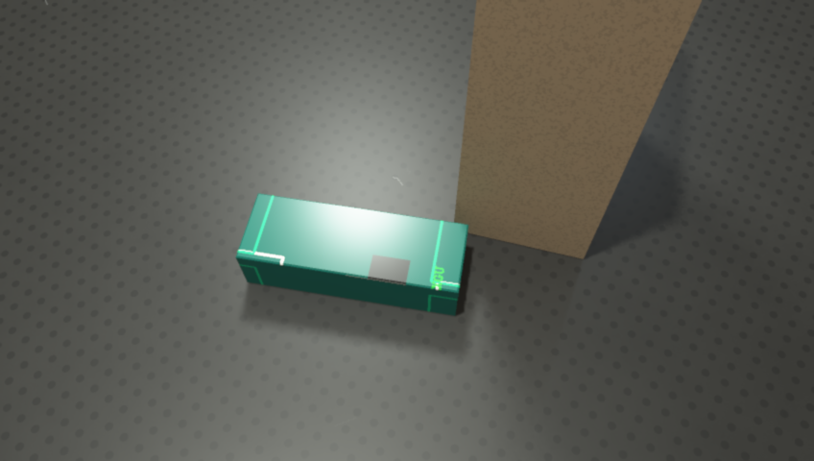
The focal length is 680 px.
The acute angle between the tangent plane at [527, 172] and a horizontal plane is 90°.
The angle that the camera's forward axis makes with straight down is 31°.
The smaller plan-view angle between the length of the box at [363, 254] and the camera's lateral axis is 10°.
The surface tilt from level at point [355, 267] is 0°.
